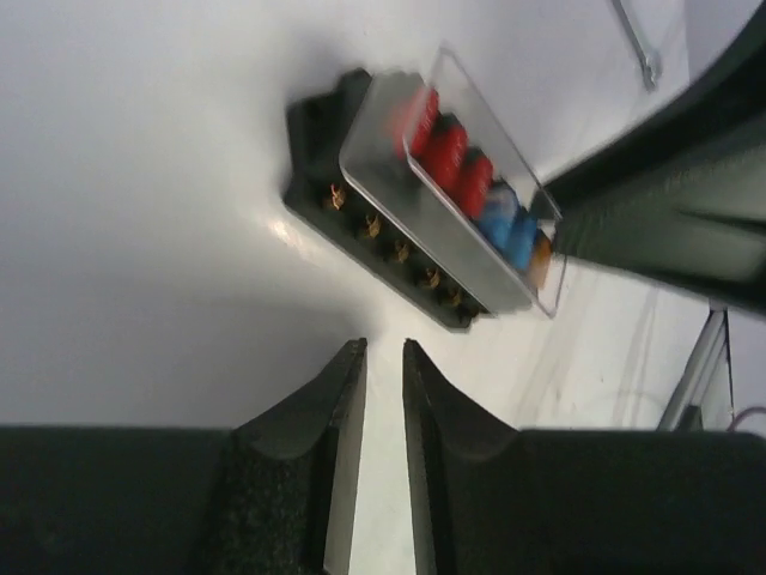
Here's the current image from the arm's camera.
A grasp on the red fuse seen at (448,144) requires a jaw opening of about 1.1 cm.
When the red fuse seen at (448,144) and the silver wrench seen at (650,60) are compared by distance to the camera, the closer is the red fuse.
The straight-line distance between the red fuse seen at (448,144) and the silver wrench seen at (650,60) is 34.3 cm.
